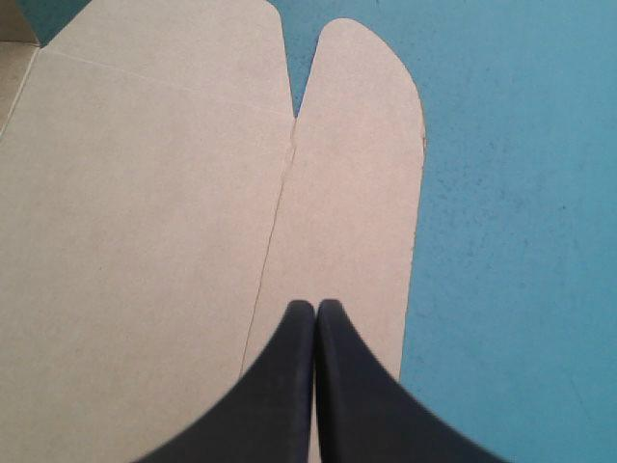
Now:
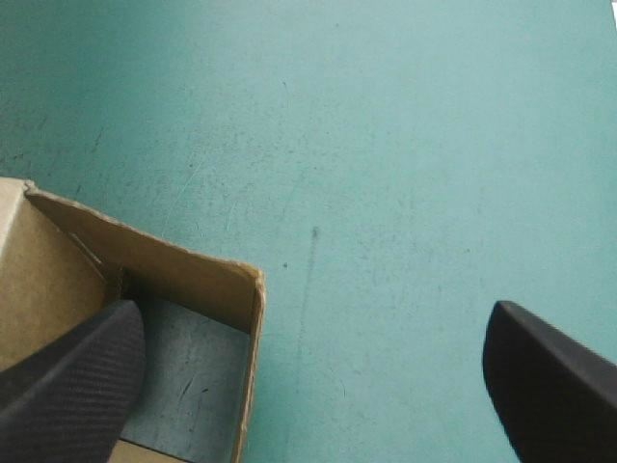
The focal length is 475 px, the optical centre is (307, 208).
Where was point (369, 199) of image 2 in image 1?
[458, 135]
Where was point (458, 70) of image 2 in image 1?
[575, 13]
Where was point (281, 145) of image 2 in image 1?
[365, 63]
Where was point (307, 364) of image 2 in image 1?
[367, 301]
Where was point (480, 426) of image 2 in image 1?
[560, 405]
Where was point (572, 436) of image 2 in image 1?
on the gripper
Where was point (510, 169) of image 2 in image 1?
out of view
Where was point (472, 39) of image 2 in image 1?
out of view
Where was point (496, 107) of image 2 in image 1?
[614, 58]
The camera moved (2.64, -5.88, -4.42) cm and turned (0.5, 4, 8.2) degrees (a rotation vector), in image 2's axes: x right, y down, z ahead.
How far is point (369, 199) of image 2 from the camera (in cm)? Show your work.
Match in image 1: (458, 135)
Lens distortion: small
With the camera's turn undone = (458, 135) rotated by (-0.5, -4, -8.2) degrees = (411, 123)
Shift in y = 123 − 199 = -76 px
Pixels from centre = 123 − 208 = -85 px
Depth = (focal length × move down − pixels from centre × move ahead) / shift = (475 × (-5.88) − (-85) × (-4.42)) / (-76) = (-2793 − 375.7) / (-76) = -3168.7 / (-76) = 41.7 cm
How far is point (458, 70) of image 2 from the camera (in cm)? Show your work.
Match in image 1: (575, 13)
Lens distortion: small
With the camera's turn undone = (575, 13) rotated by (-0.5, -4, -8.2) degrees = (503, -8)
Shift in y = -8 − 70 = -78 px
Pixels from centre = -8 − 208 = -216 px
Depth = (focal length × move down − pixels from centre × move ahead) / shift = (475 × (-5.88) − (-216) × (-4.42)) / (-78) = (-2793 − 954.72) / (-78) = -3747.72 / (-78) = 48.0 cm
